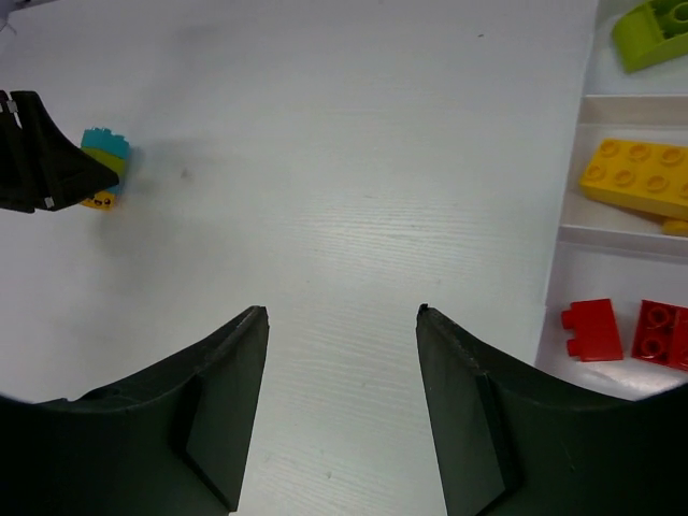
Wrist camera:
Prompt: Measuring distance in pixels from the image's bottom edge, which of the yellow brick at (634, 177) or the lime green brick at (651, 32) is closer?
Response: The yellow brick

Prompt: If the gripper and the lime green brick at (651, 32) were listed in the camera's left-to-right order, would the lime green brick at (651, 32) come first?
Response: No

